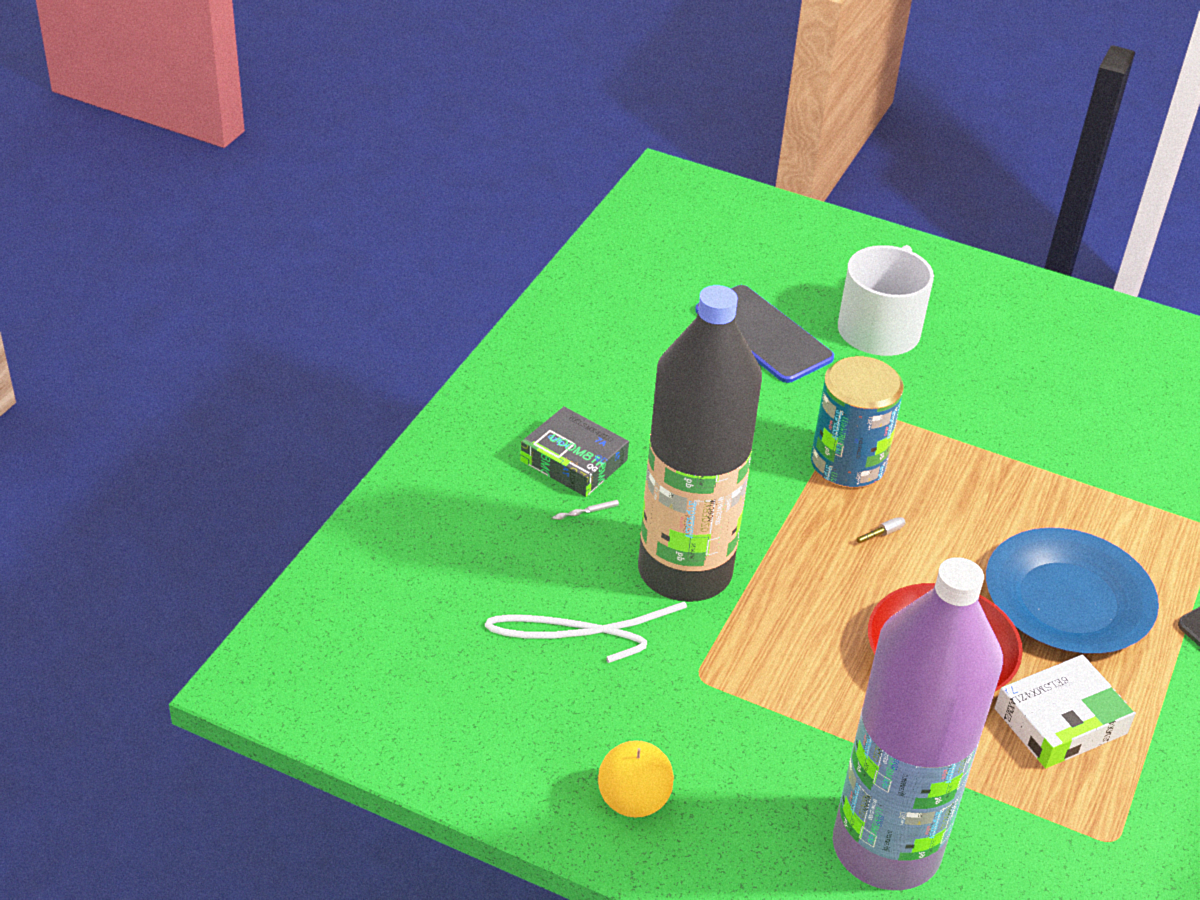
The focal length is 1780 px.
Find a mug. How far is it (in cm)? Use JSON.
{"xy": [885, 313], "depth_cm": 184.2}
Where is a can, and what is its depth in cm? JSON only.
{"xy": [856, 421], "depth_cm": 166.4}
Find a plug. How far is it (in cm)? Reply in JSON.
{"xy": [883, 529], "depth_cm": 167.3}
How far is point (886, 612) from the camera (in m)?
1.583
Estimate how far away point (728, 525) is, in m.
1.553
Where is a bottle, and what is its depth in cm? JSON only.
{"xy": [918, 733], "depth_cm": 126.2}
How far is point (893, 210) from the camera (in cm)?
316.4
